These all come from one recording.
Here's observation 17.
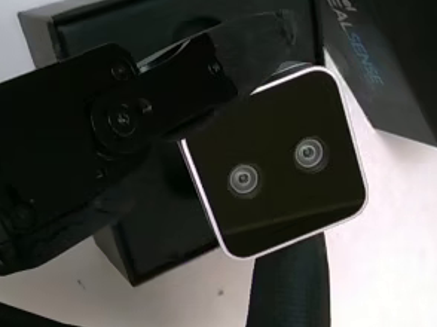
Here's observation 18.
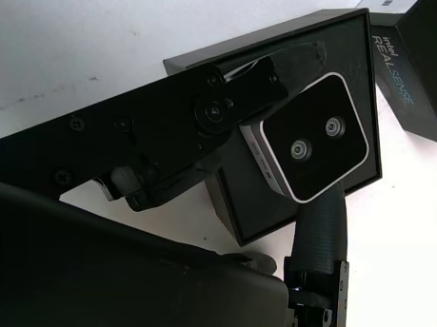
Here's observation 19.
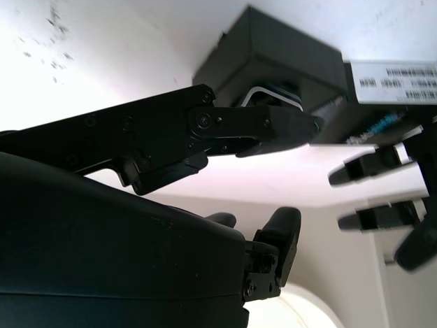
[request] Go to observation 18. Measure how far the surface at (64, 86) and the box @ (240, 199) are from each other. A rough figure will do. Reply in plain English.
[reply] The surface at (64, 86) and the box @ (240, 199) sit about 9 centimetres from each other.
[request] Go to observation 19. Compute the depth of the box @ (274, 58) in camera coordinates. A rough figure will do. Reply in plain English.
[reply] Measured from the camera, the box @ (274, 58) is 16 centimetres away.
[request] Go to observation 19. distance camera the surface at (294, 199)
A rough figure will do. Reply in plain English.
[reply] The camera depth at the surface at (294, 199) is 86 centimetres.
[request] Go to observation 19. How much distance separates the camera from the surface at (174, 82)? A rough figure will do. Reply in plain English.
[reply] The photo places the surface at (174, 82) at a depth of 25 centimetres.
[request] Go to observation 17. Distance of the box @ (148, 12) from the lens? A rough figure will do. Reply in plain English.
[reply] The camera depth at the box @ (148, 12) is 17 centimetres.
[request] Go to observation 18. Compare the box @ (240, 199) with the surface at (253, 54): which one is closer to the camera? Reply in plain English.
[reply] In the comparison between the box @ (240, 199) and the surface at (253, 54), the closer to the camera is the surface at (253, 54).
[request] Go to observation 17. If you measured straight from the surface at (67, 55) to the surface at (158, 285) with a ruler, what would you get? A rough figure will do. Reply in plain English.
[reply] A straight line from the surface at (67, 55) to the surface at (158, 285) would be 12 centimetres long.
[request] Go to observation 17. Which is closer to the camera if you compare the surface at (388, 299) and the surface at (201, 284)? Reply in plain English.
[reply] In the depth comparison of the surface at (388, 299) and the surface at (201, 284), the closer one is the surface at (201, 284).
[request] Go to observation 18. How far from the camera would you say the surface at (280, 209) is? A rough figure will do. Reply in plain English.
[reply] The surface at (280, 209) sits 18 centimetres from the camera.
